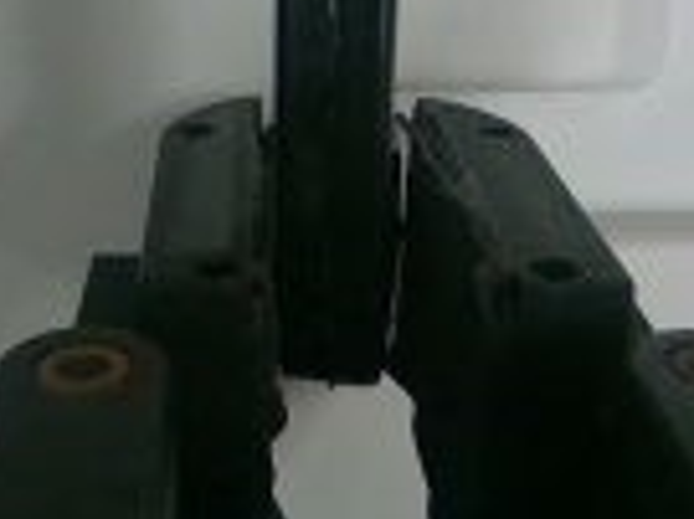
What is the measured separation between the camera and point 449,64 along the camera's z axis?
4.55 inches

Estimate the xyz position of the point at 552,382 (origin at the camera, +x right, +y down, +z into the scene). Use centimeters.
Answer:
(1.3, 0.8, 7.7)

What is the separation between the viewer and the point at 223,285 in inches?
2.91

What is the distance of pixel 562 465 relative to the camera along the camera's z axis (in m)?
0.080

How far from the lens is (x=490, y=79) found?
0.117 metres

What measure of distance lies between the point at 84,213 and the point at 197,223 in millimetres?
39

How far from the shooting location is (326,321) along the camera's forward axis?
0.305 feet

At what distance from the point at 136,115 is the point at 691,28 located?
0.058 m

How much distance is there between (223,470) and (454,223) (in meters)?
0.025

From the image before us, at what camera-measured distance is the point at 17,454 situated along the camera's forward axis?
0.063m

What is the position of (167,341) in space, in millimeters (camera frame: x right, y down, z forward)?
(-12, 5, 74)

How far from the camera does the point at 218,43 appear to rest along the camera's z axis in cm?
10.3

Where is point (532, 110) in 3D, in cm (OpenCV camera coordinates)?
(1.9, -1.6, 11.9)

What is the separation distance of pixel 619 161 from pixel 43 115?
61 mm

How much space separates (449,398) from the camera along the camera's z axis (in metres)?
0.085

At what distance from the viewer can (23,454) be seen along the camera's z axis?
6.3cm

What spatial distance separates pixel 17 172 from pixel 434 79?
44mm

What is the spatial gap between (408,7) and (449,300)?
0.041 meters
